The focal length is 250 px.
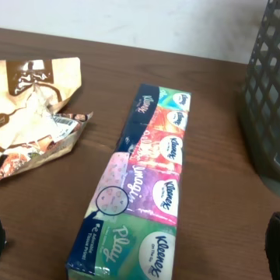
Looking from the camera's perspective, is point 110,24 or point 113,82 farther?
point 110,24

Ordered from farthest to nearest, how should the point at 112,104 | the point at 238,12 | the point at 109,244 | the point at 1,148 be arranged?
the point at 238,12 > the point at 112,104 > the point at 1,148 > the point at 109,244

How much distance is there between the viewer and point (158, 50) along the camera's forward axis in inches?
23.42

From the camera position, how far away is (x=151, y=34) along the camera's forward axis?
574 millimetres

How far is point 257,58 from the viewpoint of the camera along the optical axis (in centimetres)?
37.4

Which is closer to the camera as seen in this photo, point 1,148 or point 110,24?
point 1,148

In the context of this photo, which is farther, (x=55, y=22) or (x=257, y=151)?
(x=55, y=22)

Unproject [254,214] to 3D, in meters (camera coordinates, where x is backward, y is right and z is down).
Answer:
(-0.288, 0.125, 0.082)

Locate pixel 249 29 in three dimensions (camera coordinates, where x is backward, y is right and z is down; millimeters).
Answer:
(-550, 230, -233)

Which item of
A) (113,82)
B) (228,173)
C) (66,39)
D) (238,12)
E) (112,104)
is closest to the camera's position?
(228,173)

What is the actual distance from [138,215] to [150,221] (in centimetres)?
1.0

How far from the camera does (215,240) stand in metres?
0.258

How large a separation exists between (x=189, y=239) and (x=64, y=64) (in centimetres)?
30.7

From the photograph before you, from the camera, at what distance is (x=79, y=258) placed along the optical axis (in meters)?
0.174

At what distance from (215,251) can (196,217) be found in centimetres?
3.8

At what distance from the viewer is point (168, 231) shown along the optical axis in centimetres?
19.7

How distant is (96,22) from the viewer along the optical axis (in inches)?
22.36

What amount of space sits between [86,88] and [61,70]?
0.059 m

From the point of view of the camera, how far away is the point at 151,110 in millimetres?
303

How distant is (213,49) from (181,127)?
369 millimetres

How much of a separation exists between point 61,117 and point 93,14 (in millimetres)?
350

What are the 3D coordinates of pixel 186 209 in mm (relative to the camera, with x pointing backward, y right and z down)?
(-281, 50, 76)

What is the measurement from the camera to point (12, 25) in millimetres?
588
